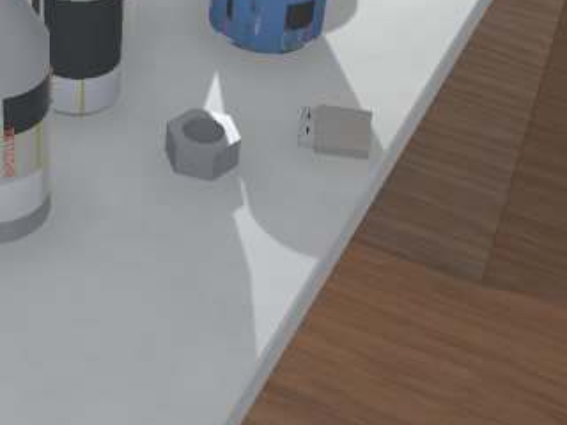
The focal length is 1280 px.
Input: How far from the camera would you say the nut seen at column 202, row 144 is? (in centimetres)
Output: ~72.9 centimetres
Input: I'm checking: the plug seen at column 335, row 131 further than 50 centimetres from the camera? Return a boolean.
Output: true
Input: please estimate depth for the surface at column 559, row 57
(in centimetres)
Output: ~228.1 centimetres
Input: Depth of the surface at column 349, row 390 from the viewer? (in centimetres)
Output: ~163.1 centimetres
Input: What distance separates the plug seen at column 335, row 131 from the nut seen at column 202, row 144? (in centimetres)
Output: ~8.9 centimetres
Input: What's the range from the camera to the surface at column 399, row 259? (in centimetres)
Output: ~182.9 centimetres
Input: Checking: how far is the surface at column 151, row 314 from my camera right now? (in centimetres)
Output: ~65.1 centimetres
